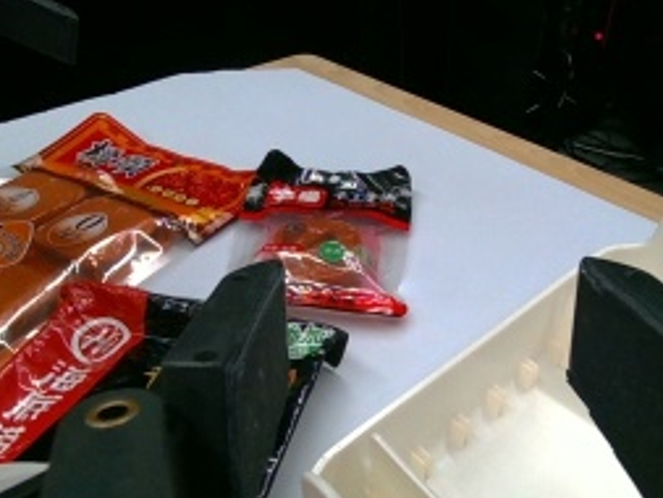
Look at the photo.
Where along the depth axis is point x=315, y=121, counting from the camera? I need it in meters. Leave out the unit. 0.536
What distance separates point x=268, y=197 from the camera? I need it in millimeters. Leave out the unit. 411
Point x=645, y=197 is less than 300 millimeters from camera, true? No
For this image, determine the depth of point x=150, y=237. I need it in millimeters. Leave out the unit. 376
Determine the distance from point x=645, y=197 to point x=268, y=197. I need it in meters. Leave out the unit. 0.295
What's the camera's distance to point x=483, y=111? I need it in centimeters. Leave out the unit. 172.9
